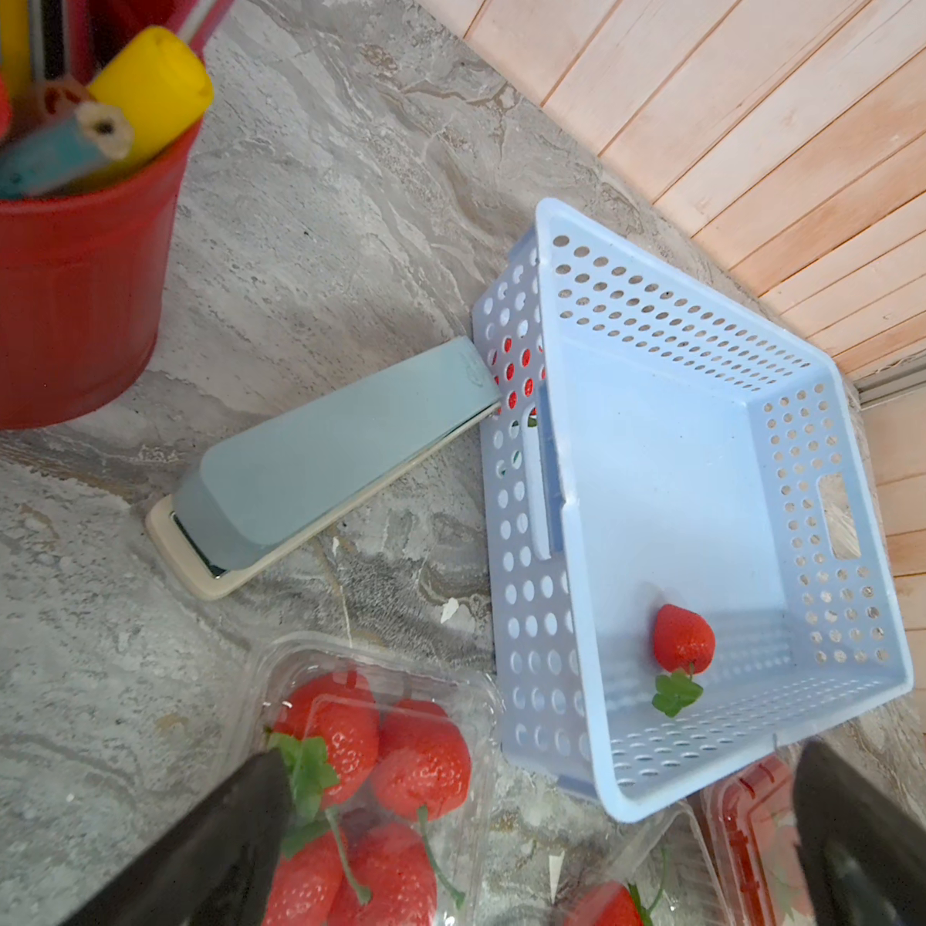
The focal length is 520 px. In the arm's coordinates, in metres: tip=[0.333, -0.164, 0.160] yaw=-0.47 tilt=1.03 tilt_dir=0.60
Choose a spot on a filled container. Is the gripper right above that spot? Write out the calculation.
Filled container: at (372, 785)
Spot straight below the gripper: (336, 737)
Error right in the image ~ 0.017 m
Error up in the image ~ -0.015 m
Image right, in the arm's axes = (cos(yaw), sin(yaw)) = (cos(-0.47), sin(-0.47)) = (0.892, -0.453)
Image up, in the arm's axes = (-sin(yaw), cos(yaw)) = (0.453, 0.892)
Move = error right * image right + error up * image up = 0.017 * (0.892, -0.453) + (-0.015) * (0.453, 0.892) = (0.008, -0.021) m
New position = tip + move = (0.333, -0.164) + (0.008, -0.021) = (0.341, -0.185) m
Distance to move = sqrt(0.008**2 + (-0.021)**2) = 0.022 m
Lined up (within 0.02 m)? 0.022 >= 0.02, so no
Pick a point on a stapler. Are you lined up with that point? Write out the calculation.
Stapler: at (326, 457)
Spot straight below the gripper: (336, 737)
Error right in the image ~ -0.023 m
Error up in the image ~ 0.080 m
Image right, in the arm's axes = (cos(yaw), sin(yaw)) = (cos(-0.47), sin(-0.47)) = (0.892, -0.453)
Image up, in the arm's axes = (-sin(yaw), cos(yaw)) = (0.453, 0.892)
Move = error right * image right + error up * image up = -0.023 * (0.892, -0.453) + 0.080 * (0.453, 0.892) = (0.016, 0.082) m
New position = tip + move = (0.333, -0.164) + (0.016, 0.082) = (0.349, -0.082) m
Distance to move = sqrt(0.016**2 + 0.082**2) = 0.084 m
Lined up (within 0.02 m)? 0.084 >= 0.02, so no
